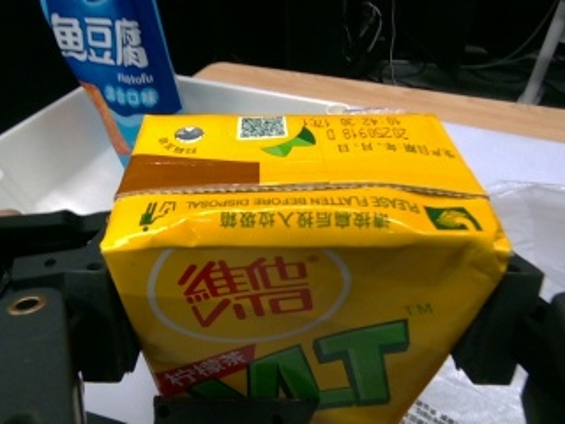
Does the pouch at 108,53 appear deeper in the image than the spot at 500,113? no
closer to camera: the spot at 454,36 or the spot at 101,368? spot at 101,368
Estimate depth: the spot at 138,271. (in metres) Digits only. 0.06
If I'm looking through this camera, how far away is the spot at 195,105 in metres? Digits only. 0.39
Estimate depth: the spot at 502,302. (in metres) Digits only. 0.07
